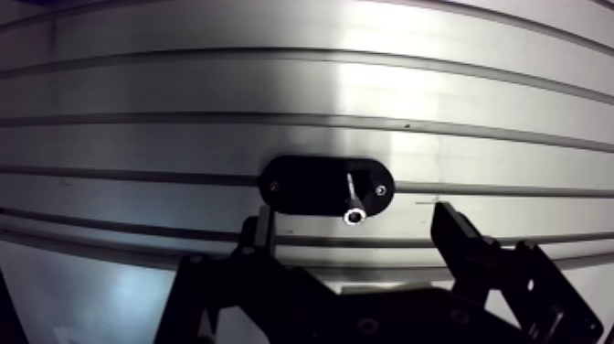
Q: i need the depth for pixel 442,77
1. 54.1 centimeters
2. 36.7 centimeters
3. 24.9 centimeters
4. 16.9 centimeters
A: 3
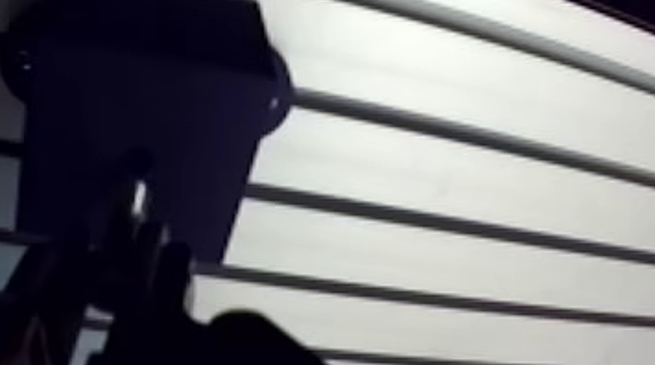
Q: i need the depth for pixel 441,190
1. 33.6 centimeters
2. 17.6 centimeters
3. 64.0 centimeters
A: 1
